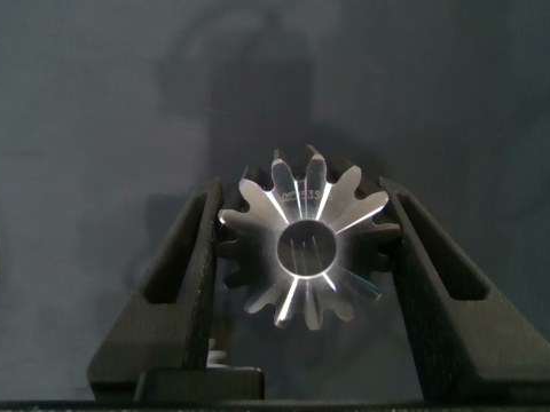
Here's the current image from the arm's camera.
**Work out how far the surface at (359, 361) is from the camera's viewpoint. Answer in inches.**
Somewhere near 8.1 inches.

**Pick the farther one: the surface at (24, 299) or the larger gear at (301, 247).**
The surface at (24, 299) is further away.

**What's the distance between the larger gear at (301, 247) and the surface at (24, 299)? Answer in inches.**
approx 6.0 inches

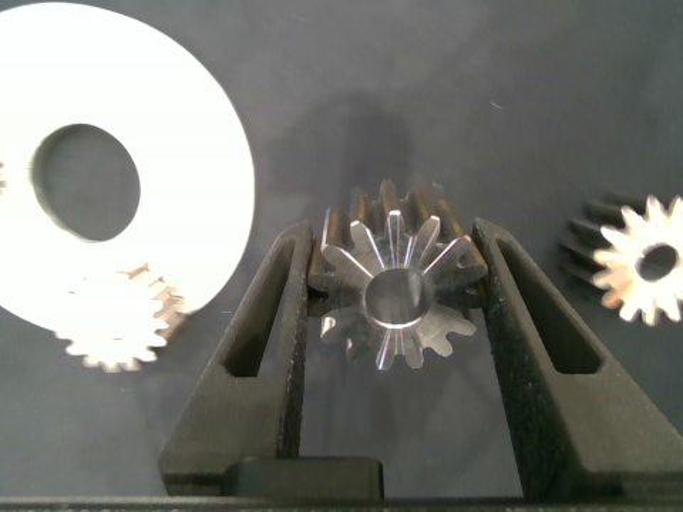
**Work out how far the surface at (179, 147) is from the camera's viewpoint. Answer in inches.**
Somewhere near 7.5 inches.

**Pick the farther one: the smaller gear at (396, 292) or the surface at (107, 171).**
The surface at (107, 171) is further away.

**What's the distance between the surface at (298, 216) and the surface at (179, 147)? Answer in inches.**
approx 2.2 inches

